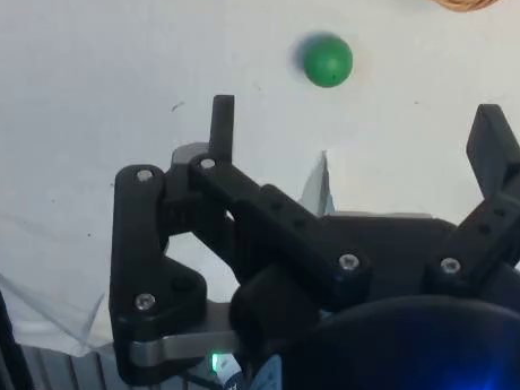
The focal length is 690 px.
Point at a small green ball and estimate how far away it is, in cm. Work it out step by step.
Location: (329, 58)
Edge pixels: (307, 73), (350, 51)
Apparent size = √((350 - 307)² + (73 - 51)²) = 48 px
True size ≈ 4.0 cm
Distance = focal length × true size / apparent size = 690 × 4.0 / 48 = 57.5 cm
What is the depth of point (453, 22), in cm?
58.3
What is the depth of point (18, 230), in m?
0.770
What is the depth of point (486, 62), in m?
0.611
